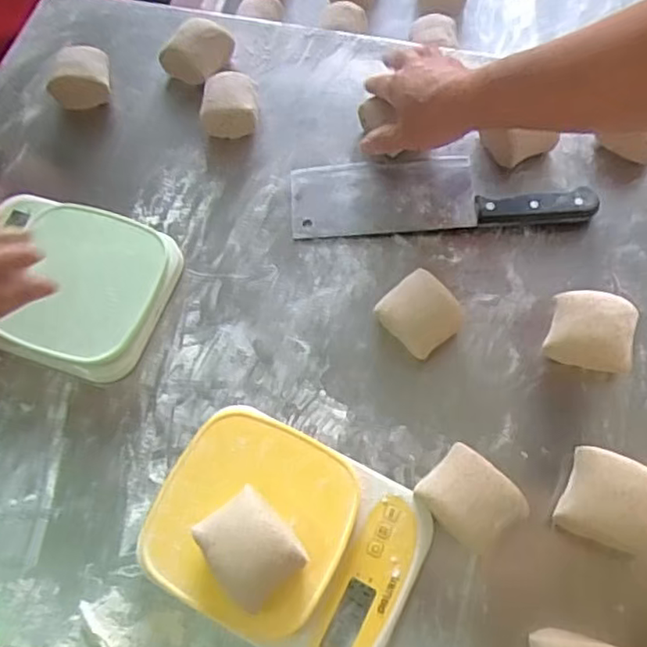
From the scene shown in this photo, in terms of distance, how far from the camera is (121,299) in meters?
0.552

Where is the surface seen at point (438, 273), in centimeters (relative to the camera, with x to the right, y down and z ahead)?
(10.6, -4.7, 57.3)

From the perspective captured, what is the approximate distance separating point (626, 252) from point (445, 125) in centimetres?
21.2

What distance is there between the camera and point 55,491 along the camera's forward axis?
0.506 meters

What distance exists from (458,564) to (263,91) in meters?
0.503

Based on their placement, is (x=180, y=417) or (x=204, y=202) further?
(x=204, y=202)

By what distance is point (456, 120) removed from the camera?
1.649 feet

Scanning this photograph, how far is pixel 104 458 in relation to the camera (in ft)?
1.695

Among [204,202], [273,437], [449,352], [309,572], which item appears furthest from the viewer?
[204,202]

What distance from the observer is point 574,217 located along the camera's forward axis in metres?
0.575

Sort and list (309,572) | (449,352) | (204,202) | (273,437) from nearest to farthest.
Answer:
(309,572), (273,437), (449,352), (204,202)

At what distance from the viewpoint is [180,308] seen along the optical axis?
0.567 metres

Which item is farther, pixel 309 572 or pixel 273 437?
pixel 273 437

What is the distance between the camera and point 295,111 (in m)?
0.658

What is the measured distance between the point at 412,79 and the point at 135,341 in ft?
1.074

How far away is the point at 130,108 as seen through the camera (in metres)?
0.689

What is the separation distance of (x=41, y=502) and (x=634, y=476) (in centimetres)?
45.9

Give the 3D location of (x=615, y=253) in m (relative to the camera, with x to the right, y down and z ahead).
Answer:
(0.268, -0.064, 0.571)

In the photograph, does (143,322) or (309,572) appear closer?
(309,572)

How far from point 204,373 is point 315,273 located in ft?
0.446

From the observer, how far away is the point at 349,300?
1.852 feet

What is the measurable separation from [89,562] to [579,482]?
1.249 ft

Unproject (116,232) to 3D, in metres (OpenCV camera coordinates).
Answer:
(-0.190, -0.084, 0.572)
